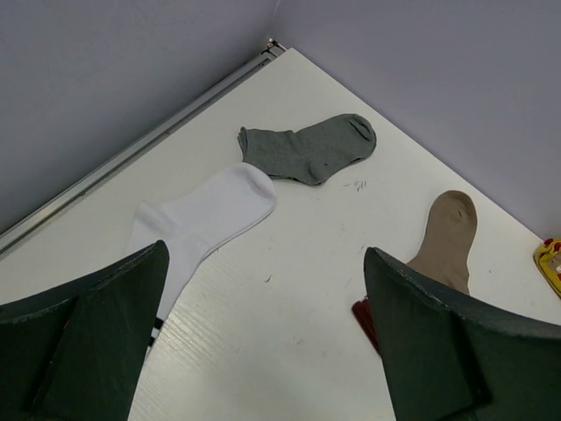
Along the viewing direction, how far away is pixel (326, 315)? Give it in m.
0.412 meters
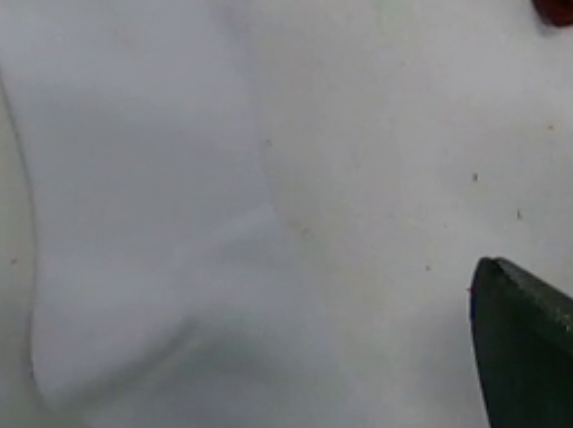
Along the viewing direction, how far away is pixel (538, 211)? Give it in m.
0.346 meters
